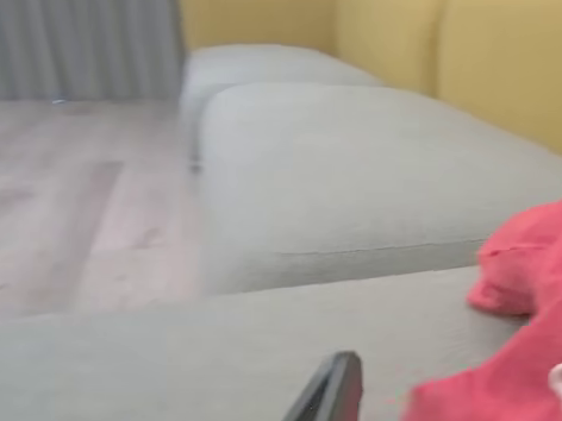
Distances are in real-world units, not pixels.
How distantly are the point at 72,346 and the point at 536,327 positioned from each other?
0.257 m

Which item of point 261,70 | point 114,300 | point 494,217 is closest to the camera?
point 494,217

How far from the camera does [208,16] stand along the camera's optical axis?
280.4 centimetres

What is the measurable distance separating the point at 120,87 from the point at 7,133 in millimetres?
914

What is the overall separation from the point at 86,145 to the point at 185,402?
2.391 m

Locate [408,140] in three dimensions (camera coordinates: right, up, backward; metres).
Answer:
(0.187, 0.106, -0.887)

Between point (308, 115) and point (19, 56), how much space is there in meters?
2.802

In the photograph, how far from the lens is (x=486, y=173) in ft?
2.410

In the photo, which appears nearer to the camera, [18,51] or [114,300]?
[114,300]

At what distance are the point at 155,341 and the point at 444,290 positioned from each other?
0.174m

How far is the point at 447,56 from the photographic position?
5.123 feet

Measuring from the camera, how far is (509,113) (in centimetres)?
120.4

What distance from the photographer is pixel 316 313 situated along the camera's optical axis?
35.8cm

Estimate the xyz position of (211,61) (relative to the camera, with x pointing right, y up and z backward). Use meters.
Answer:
(-0.204, 0.480, -2.197)

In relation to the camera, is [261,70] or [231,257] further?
[261,70]

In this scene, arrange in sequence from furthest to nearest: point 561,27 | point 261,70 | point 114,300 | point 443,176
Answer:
point 261,70, point 114,300, point 561,27, point 443,176

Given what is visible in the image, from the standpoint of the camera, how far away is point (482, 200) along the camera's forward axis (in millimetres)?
656

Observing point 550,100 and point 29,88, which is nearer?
point 550,100

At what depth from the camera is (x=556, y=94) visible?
3.313ft

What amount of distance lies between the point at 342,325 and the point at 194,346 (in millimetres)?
79

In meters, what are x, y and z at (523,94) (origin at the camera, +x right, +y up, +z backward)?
(0.472, 0.242, -1.140)

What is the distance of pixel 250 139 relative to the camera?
3.179 ft

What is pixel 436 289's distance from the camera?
1.228ft
